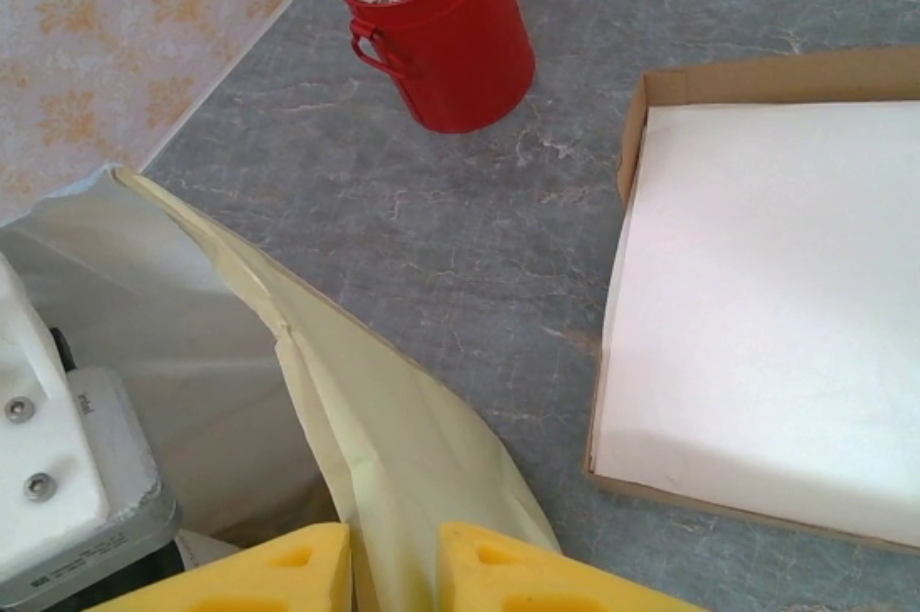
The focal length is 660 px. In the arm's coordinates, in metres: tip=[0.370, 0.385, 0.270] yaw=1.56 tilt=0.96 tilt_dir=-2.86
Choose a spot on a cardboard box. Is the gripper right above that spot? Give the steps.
Cardboard box: pixel (852, 76)
Going straight down, the gripper lands at: (395, 551)
Gap right in the picture: about 0.151 m
Gap up in the picture: about 0.222 m
Picture right, in the arm's axes = (cos(yaw), sin(yaw)) = (cos(1.56), sin(1.56)) = (0.011, 1.000)
Picture up, in the arm's axes = (-sin(yaw), cos(yaw)) = (-1.000, 0.011)
Move = gap right * picture right + gap up * picture up = 0.151 * (0.011, 1.000) + 0.222 * (-1.000, 0.011) = (-0.220, 0.153) m
New position = tip + move = (0.370, 0.385) + (-0.220, 0.153) = (0.150, 0.538) m
Distance to move = sqrt((-0.220)^2 + 0.153^2) = 0.268 m
Lined up (within 0.02 m)? 0.268 >= 0.02, so no
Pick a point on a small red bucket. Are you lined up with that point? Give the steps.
Small red bucket: pixel (450, 44)
Going straight down, the gripper lands at: (395, 551)
Gap right in the picture: about -0.034 m, after correcting for the viewing angle (in raw pixels, the point is right of the landing spot)
Gap up in the picture: about 0.281 m
Picture right, in the arm's axes = (cos(yaw), sin(yaw)) = (cos(1.56), sin(1.56)) = (0.011, 1.000)
Picture up, in the arm's axes = (-sin(yaw), cos(yaw)) = (-1.000, 0.011)
Move = gap right * picture right + gap up * picture up = -0.034 * (0.011, 1.000) + 0.281 * (-1.000, 0.011) = (-0.281, -0.031) m
New position = tip + move = (0.370, 0.385) + (-0.281, -0.031) = (0.089, 0.354) m
Distance to move = sqrt((-0.281)^2 + (-0.031)^2) = 0.283 m
Lined up (within 0.02 m)? 0.283 >= 0.02, so no
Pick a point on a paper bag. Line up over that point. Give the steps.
Paper bag: pixel (213, 382)
Going straight down, the gripper lands at: (395, 551)
Gap right in the picture: about -0.112 m
Gap up in the picture: about 0.070 m
Picture right, in the arm's axes = (cos(yaw), sin(yaw)) = (cos(1.56), sin(1.56)) = (0.011, 1.000)
Picture up, in the arm's axes = (-sin(yaw), cos(yaw)) = (-1.000, 0.011)
Move = gap right * picture right + gap up * picture up = -0.112 * (0.011, 1.000) + 0.070 * (-1.000, 0.011) = (-0.071, -0.111) m
New position = tip + move = (0.370, 0.385) + (-0.071, -0.111) = (0.299, 0.274) m
Distance to move = sqrt((-0.071)^2 + (-0.111)^2) = 0.132 m
Lined up to begin with (within 0.02 m)? 0.132 >= 0.02, so no
